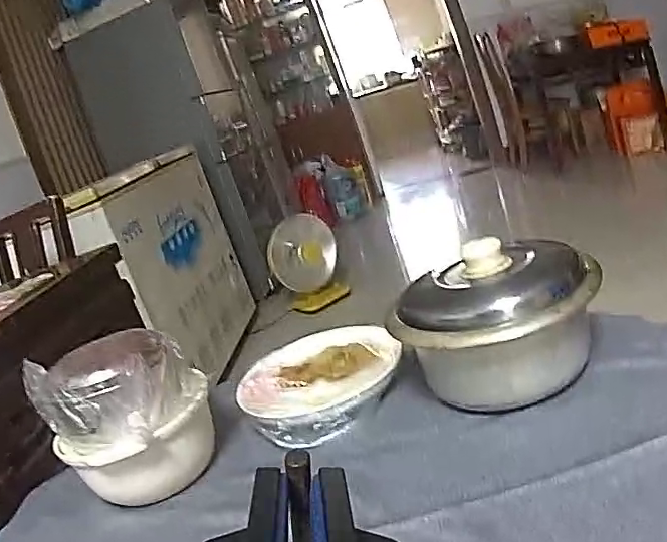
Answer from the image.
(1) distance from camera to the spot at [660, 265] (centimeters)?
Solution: 212.1 cm.
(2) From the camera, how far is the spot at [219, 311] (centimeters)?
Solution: 251.5 cm.
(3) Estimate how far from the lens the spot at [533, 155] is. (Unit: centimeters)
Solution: 442.1 cm.
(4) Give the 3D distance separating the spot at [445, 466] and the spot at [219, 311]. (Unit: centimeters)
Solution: 208.1 cm.
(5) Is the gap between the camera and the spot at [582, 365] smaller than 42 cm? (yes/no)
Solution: No.
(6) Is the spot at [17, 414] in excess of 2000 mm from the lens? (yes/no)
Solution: No.
